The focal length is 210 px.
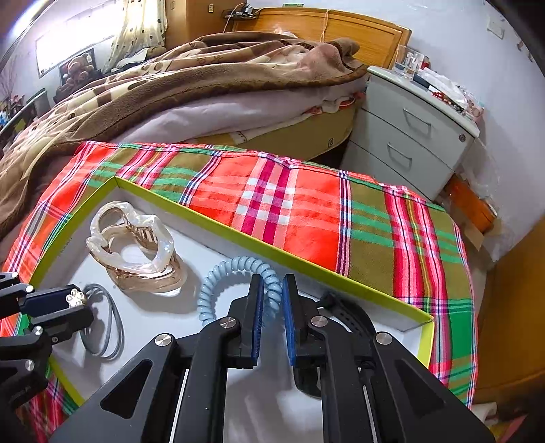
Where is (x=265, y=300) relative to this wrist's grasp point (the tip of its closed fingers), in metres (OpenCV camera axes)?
(-0.004, 0.007, -0.006)

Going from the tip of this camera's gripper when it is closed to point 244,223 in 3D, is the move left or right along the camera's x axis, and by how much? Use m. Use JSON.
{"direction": "left", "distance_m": 0.021}

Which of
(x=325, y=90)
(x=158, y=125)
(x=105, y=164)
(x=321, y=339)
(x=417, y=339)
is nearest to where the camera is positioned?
(x=321, y=339)

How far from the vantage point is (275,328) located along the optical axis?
120 millimetres

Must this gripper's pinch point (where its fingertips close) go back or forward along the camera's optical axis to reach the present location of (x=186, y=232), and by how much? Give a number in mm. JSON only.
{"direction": "forward", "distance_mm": 19}

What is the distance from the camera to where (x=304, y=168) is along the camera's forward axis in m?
0.20

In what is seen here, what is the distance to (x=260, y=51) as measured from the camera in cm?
67.7

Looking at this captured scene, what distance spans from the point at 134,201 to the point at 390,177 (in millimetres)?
753

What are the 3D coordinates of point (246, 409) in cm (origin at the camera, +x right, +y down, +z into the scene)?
(-1.4, 10.6, 8.9)

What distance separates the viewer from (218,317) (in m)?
0.12

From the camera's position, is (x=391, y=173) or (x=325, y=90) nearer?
(x=325, y=90)

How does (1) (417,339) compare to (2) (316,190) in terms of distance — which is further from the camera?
(2) (316,190)

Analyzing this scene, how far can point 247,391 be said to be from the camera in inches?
3.77

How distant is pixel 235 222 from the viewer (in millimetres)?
158

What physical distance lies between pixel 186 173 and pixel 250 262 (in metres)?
0.12

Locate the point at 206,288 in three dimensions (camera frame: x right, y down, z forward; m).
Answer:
(-0.041, 0.038, 0.127)

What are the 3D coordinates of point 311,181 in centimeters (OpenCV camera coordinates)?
(3.8, -4.4, 18.9)

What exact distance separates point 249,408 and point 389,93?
763 millimetres

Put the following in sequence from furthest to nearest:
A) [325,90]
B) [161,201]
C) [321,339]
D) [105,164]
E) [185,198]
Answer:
[325,90], [105,164], [185,198], [161,201], [321,339]

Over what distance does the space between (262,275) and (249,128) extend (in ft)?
1.44

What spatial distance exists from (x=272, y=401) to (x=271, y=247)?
0.10 metres

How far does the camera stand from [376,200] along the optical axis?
0.622 feet

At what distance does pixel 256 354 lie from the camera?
6.8cm

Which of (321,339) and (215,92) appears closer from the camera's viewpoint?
(321,339)

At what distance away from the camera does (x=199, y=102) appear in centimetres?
36.5

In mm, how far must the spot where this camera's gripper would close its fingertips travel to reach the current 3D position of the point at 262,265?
15

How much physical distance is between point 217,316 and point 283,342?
44mm
